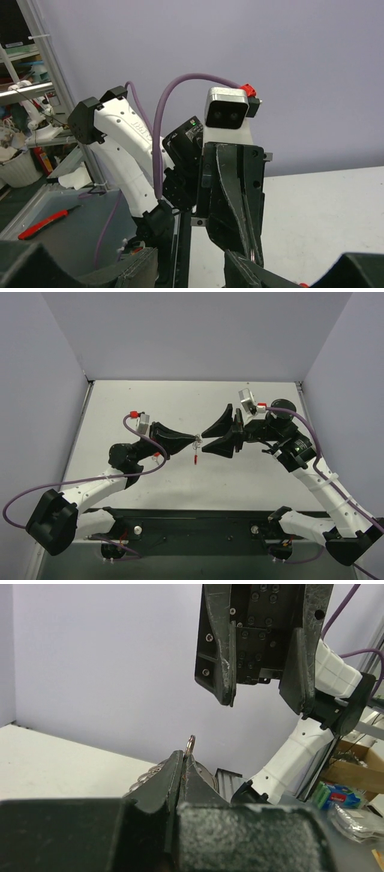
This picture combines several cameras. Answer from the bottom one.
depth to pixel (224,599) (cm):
17
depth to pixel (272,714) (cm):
76
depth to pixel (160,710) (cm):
78
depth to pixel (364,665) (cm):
65
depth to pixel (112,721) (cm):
81
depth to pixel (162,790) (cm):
9
